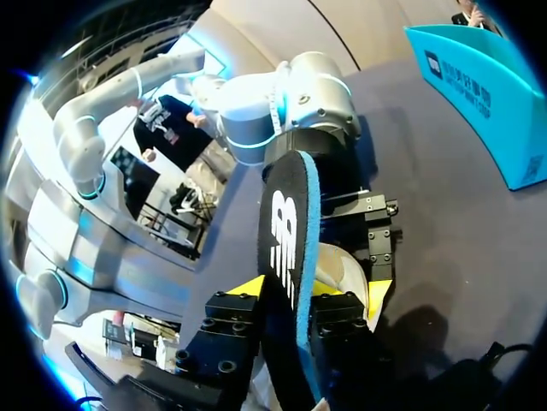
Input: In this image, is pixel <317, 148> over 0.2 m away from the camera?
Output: No.
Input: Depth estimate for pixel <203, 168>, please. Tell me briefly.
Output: The camera is separated from pixel <203, 168> by 133.9 cm.
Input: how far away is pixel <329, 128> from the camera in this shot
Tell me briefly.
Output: The estimated depth of pixel <329, 128> from the camera is 17.2 cm.
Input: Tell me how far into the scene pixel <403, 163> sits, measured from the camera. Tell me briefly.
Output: From where the picture was taken, pixel <403, 163> is about 21.3 cm away.
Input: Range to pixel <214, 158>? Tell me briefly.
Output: The distance between the lens and pixel <214, 158> is 136.9 cm.
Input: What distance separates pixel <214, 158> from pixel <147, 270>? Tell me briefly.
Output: The vector from pixel <214, 158> to pixel <147, 270> has a length of 108.2 cm.
